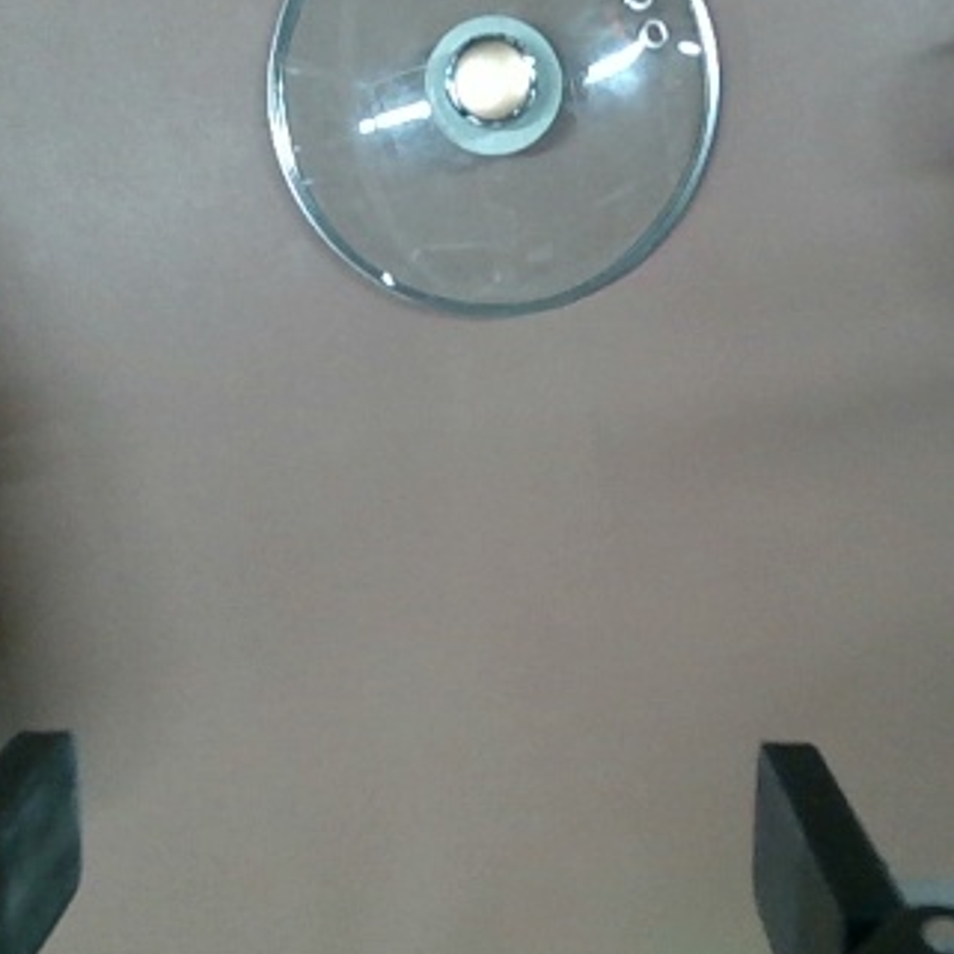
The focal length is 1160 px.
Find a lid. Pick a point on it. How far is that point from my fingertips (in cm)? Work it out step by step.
Where the fingertips would meet: at (418, 804), depth ~ 16.4 cm
Lid: at (491, 57), depth ~ 60.4 cm
Ahead = object depth - fingertip depth = 60.4 - 16.4 = 44.0 cm
Right of the fingertips ~ 1.1 cm
Down from the fingertips ~ -22.5 cm
Distance = sqrt(ahead**2 + right**2 + down**2) = sqrt(44.0**2 + 1.1**2 + (-22.5)**2) = 49.4 cm
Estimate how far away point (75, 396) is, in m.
0.64
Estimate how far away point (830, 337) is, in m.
0.63
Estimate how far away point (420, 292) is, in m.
0.63
